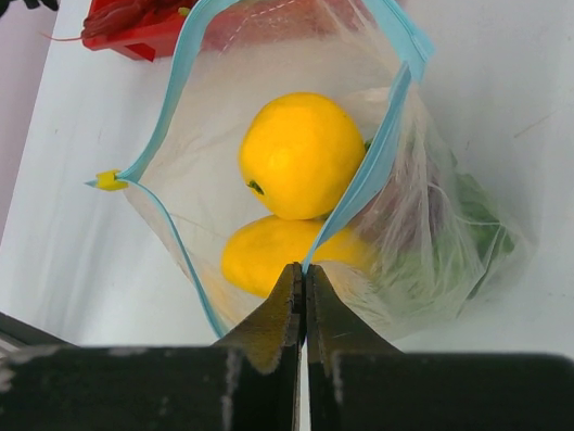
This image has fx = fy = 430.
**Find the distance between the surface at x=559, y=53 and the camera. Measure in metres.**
0.333 m

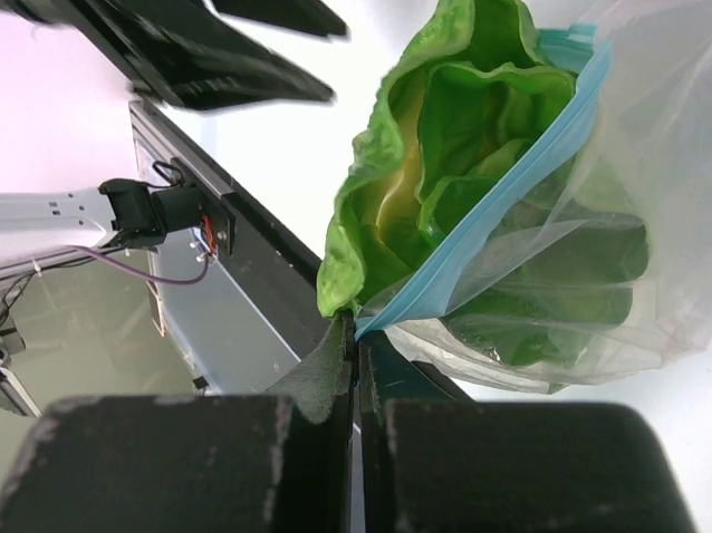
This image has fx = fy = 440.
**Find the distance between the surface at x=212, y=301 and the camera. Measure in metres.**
0.756 m

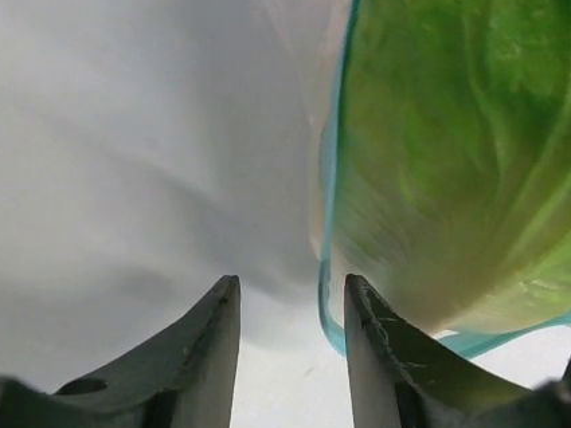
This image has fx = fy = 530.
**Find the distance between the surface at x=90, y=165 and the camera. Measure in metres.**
0.162 m

